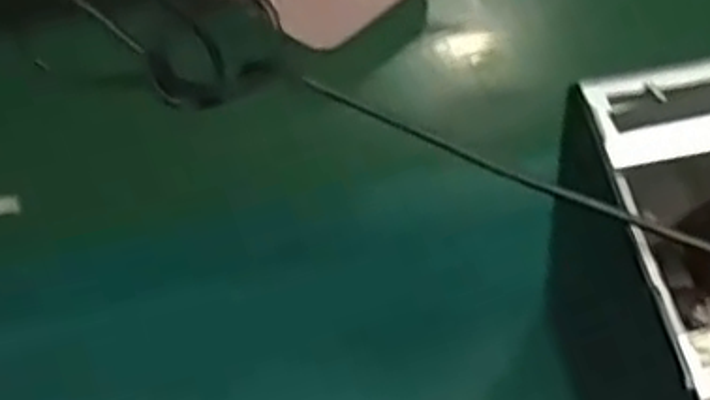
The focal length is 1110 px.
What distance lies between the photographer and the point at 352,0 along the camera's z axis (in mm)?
604

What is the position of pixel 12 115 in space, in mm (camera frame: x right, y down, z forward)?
(-179, -45, 598)

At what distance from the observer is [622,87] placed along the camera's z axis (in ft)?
1.19

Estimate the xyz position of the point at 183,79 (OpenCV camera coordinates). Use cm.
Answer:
(-6.0, -4.3, 39.5)

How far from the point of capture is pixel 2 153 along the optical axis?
583 mm

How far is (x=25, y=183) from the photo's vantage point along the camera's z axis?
570mm

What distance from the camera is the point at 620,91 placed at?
360 mm

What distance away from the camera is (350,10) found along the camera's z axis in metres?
0.60

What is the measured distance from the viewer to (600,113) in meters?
0.36

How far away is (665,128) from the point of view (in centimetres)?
35.2

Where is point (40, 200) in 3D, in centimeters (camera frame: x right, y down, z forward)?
(-15.5, 0.0, 56.4)

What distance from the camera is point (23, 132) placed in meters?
0.59
